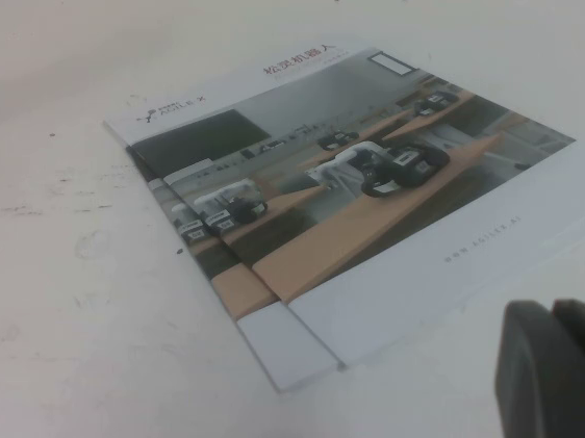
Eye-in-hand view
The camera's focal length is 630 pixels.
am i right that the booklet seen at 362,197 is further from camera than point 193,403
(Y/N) Y
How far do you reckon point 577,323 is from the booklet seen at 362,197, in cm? 27.2
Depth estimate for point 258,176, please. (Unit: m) 0.402
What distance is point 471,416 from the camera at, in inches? 10.0
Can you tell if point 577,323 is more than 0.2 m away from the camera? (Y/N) N
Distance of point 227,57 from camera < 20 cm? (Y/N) N
